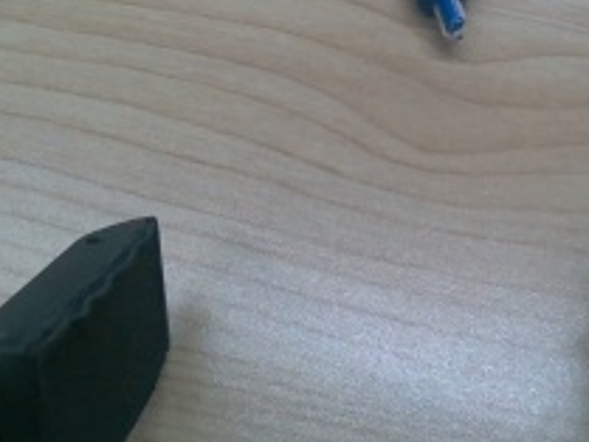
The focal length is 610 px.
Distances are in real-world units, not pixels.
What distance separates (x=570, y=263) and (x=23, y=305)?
0.282 feet

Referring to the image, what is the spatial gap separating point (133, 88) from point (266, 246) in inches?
1.87

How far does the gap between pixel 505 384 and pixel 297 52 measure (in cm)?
8.0

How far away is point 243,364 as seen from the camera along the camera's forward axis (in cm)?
10.2

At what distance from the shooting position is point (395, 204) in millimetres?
113

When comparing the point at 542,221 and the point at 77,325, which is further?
the point at 542,221

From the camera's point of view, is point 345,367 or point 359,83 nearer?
point 345,367

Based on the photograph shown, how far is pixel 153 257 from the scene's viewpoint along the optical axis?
88 mm

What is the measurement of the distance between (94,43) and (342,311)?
0.083 m

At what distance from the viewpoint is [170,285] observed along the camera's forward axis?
11.0cm

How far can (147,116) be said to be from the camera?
12.8 centimetres

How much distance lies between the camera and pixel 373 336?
102 mm

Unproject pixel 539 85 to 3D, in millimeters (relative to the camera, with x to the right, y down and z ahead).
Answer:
(51, -28, 123)

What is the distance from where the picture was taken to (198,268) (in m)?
0.111

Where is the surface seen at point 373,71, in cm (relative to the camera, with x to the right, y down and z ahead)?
(1.7, -3.2, 12.9)

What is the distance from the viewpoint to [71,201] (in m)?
0.120

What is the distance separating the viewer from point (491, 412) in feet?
0.310

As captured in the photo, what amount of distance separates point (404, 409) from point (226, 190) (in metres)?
0.052

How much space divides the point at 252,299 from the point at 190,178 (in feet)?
0.093

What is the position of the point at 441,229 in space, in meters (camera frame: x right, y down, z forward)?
(0.027, 0.002, 0.110)

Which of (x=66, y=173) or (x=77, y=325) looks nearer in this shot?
(x=77, y=325)

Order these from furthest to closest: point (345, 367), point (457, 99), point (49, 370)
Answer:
1. point (457, 99)
2. point (345, 367)
3. point (49, 370)

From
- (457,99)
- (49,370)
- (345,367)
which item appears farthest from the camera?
(457,99)
